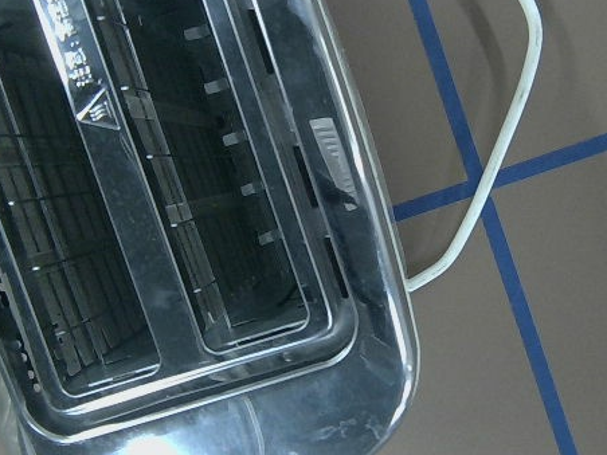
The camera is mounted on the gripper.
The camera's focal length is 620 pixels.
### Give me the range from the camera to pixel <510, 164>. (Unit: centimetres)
37 cm

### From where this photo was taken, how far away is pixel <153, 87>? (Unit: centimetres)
25 cm

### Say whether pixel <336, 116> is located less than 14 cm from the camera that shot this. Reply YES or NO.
NO

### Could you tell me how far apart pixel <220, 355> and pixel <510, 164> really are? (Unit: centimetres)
24 cm

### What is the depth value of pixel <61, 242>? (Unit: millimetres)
257 mm

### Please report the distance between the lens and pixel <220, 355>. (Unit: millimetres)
216 mm

